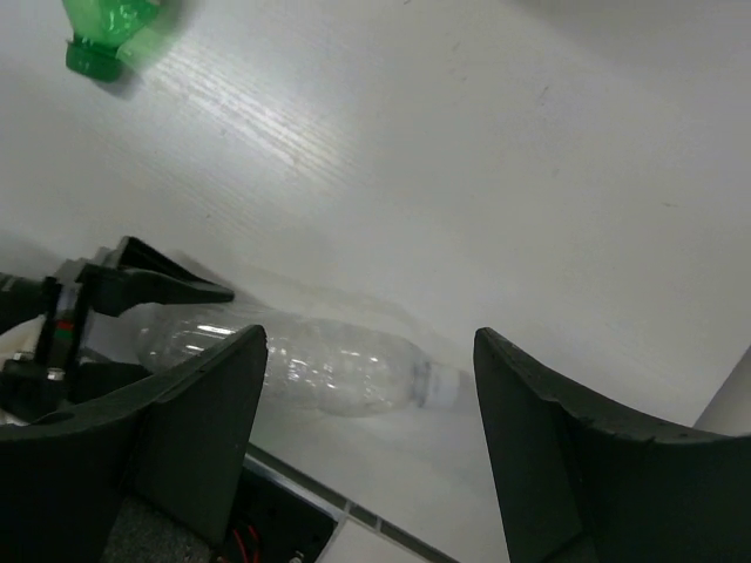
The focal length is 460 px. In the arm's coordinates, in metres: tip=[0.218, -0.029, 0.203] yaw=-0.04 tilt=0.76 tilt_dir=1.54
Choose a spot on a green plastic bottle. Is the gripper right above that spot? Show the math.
Green plastic bottle: pixel (106, 24)
Going straight down, the gripper lands at: (383, 276)
Gap right in the picture ≈ -0.183 m
Gap up in the picture ≈ 0.169 m
Picture right, in the arm's axes = (cos(yaw), sin(yaw)) = (cos(-0.04), sin(-0.04)) = (0.999, -0.040)
Picture up, in the arm's axes = (-sin(yaw), cos(yaw)) = (0.040, 0.999)
Move = gap right × picture right + gap up × picture up = -0.183 × (0.999, -0.040) + 0.169 × (0.040, 0.999) = (-0.176, 0.176) m
Target = tip + move = (0.218, -0.029) + (-0.176, 0.176) = (0.042, 0.147) m
Length of the move = √((-0.176)² + 0.176²) = 0.249 m
Lined up (within 0.02 m)? 0.249 ≥ 0.02, so no
